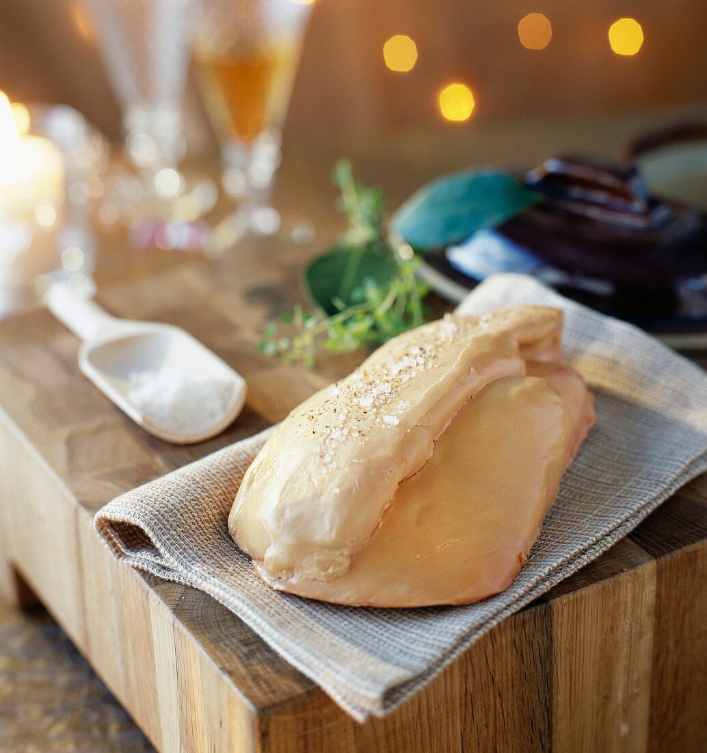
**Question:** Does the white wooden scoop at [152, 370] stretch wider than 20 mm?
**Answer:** yes

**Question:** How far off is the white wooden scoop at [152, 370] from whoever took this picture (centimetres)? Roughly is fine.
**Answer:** approx. 68 cm

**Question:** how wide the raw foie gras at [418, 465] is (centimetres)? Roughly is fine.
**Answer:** approx. 10 cm

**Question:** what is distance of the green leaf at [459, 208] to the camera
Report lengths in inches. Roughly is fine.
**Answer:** approx. 30 in

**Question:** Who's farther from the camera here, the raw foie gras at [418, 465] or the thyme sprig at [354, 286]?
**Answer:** the thyme sprig

